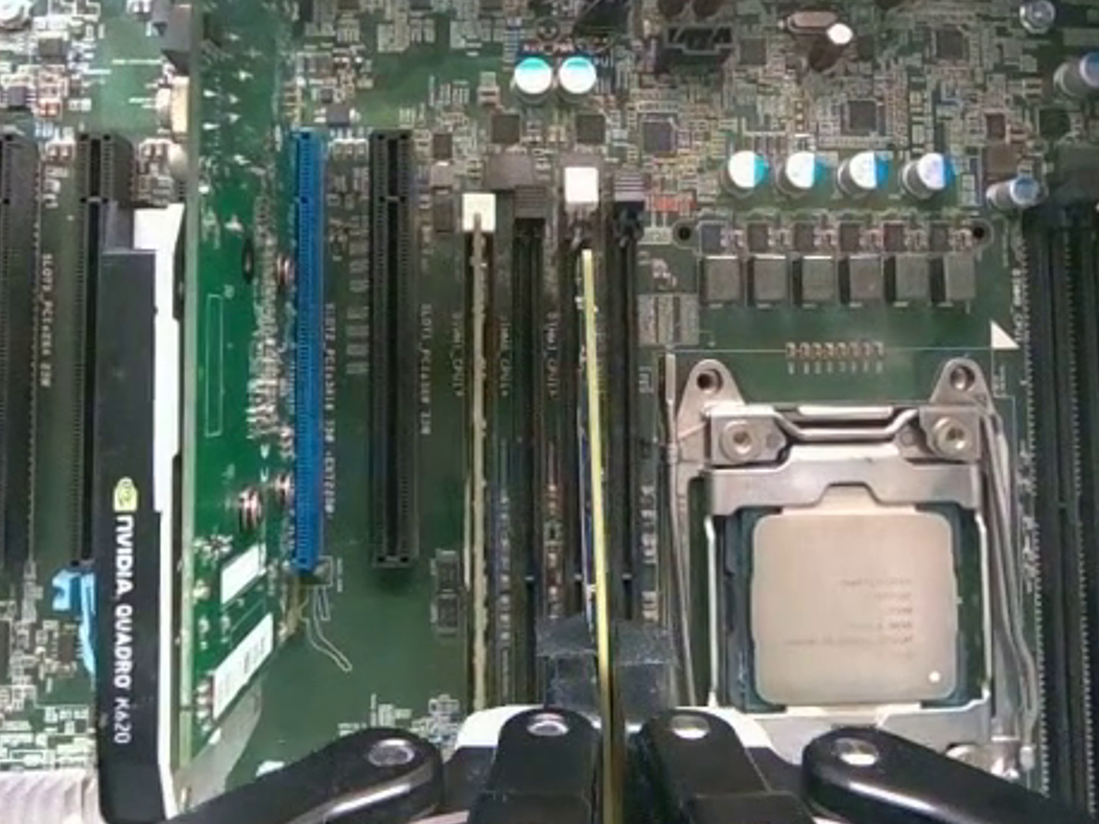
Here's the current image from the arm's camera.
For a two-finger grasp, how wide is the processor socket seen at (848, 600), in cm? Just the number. 4.5
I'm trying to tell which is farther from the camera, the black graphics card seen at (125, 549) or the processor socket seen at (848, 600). processor socket
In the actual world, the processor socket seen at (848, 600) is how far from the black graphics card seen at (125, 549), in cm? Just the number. 14.2
